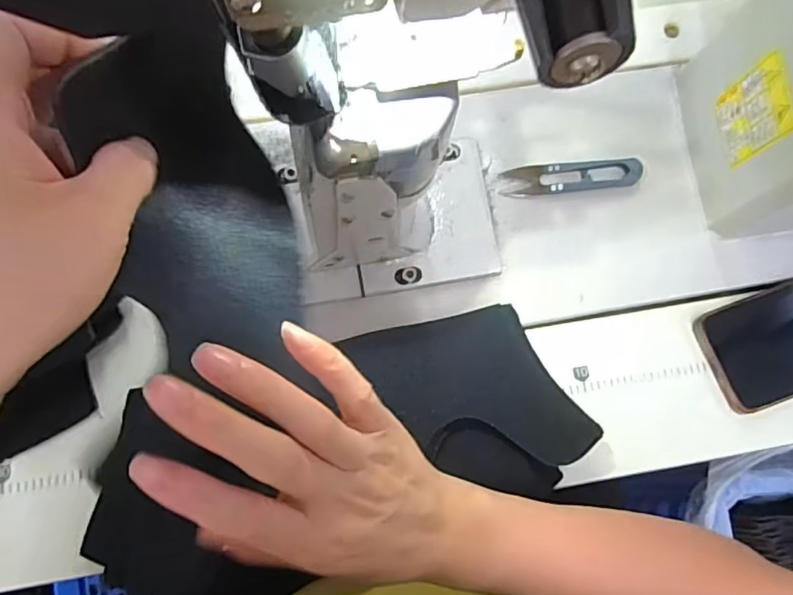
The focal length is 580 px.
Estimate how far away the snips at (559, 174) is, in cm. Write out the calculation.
Opposite edges: (493, 185), (643, 172)
Actual size ~ 11.0 cm
Apparent size = sqrt((643 - 493)**2 + (185 - 172)**2) = 151 px
Distance from the camera = focal length * actual size / apparent size = 580 * 11.0 / 151 = 42.3 cm
